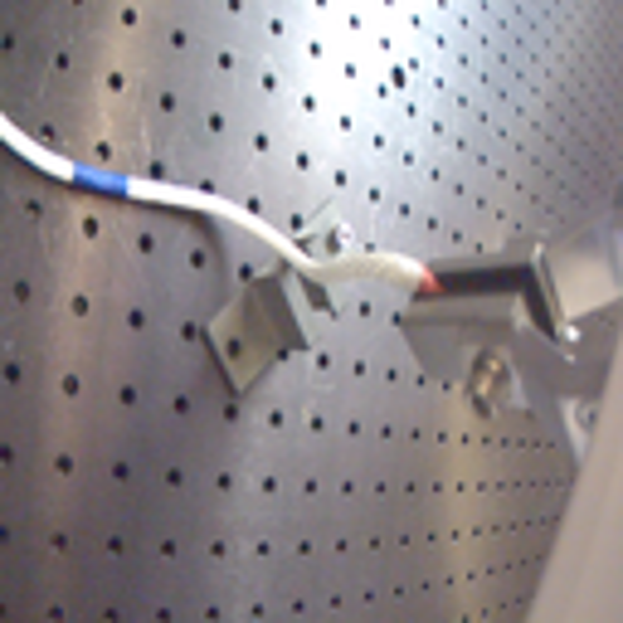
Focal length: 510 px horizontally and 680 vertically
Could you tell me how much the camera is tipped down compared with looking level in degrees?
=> 55 deg
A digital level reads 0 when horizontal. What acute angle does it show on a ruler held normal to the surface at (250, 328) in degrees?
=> 90 deg
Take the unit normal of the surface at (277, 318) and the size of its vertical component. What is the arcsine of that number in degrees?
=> 1 deg
